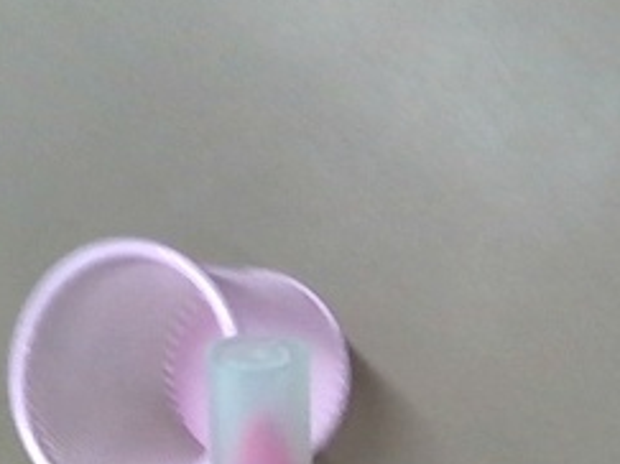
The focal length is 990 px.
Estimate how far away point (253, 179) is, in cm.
41.9
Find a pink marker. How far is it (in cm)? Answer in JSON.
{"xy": [258, 373], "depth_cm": 14.3}
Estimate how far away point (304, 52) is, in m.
0.415
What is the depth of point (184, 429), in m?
0.413
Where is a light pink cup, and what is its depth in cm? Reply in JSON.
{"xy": [123, 317], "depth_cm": 37.8}
